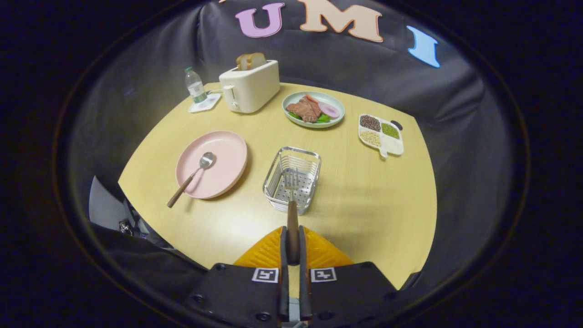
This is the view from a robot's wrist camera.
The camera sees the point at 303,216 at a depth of 29.5cm.
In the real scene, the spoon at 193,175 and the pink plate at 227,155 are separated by 11.1cm, point to point.
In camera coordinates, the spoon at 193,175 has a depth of 31.2cm.
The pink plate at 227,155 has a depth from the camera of 36.3cm.
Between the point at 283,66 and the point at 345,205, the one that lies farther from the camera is the point at 283,66.
